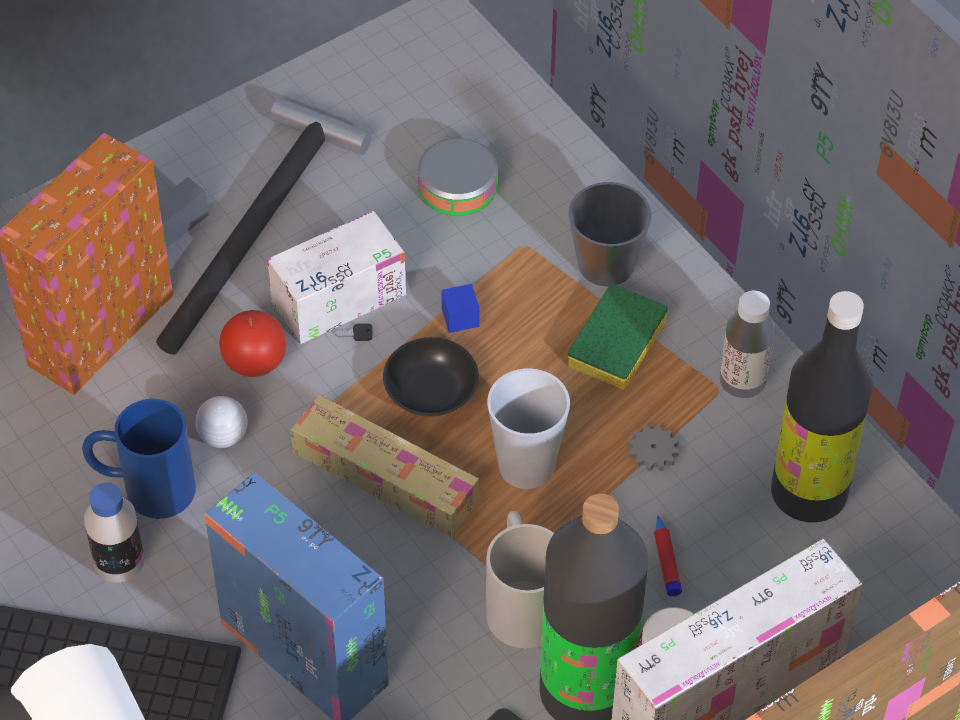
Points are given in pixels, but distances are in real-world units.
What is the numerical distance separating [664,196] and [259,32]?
101.6cm

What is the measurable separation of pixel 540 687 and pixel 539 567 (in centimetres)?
11.9

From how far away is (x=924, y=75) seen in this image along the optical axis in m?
2.463

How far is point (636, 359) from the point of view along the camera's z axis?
100.98 inches

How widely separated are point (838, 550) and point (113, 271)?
2.486 ft

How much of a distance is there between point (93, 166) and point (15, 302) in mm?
158

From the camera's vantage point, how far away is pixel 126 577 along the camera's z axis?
95.85 inches

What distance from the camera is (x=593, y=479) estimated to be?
2509mm

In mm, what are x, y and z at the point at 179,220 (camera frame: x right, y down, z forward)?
(-314, -146, 2665)

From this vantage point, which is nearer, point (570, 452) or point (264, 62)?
point (570, 452)

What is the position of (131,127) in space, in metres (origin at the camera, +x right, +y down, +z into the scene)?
(-0.513, -0.342, 3.756)

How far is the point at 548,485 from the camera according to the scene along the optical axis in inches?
98.59

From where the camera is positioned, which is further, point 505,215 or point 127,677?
point 505,215

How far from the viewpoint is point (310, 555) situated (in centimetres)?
222.9

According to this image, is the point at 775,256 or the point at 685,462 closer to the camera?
the point at 685,462

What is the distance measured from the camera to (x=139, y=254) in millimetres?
2536

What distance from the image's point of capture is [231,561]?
228.2cm

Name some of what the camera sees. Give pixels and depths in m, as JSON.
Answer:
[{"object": "box", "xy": [299, 598], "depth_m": 2.214}, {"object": "cup", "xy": [608, 231], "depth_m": 2.669}]
